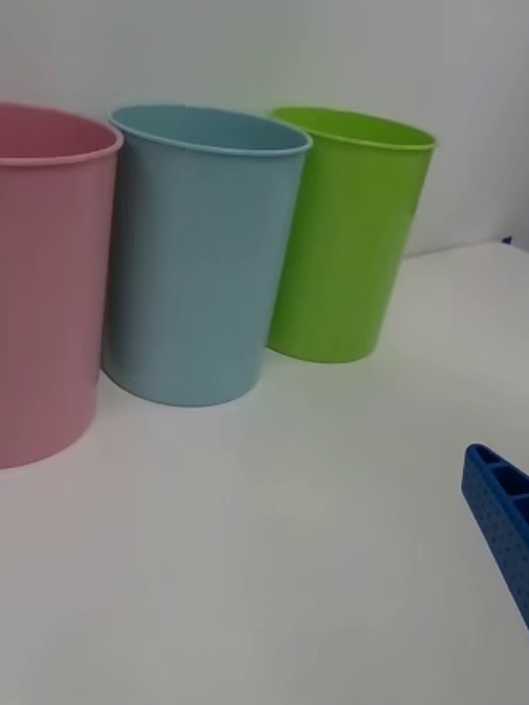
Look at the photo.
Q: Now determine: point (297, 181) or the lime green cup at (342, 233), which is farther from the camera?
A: The lime green cup at (342, 233).
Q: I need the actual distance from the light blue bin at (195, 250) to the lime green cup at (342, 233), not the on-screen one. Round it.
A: 17cm.
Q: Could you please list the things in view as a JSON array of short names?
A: ["pink bin", "light blue bin", "lime green bin", "dark blue gripper finger", "white tabletop", "white wall"]
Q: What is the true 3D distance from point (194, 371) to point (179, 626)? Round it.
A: 21cm.
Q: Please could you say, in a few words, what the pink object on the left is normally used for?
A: Holding rubbish or small items
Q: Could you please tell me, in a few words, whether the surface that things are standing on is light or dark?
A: Light
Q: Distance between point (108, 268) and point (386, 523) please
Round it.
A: 28cm.
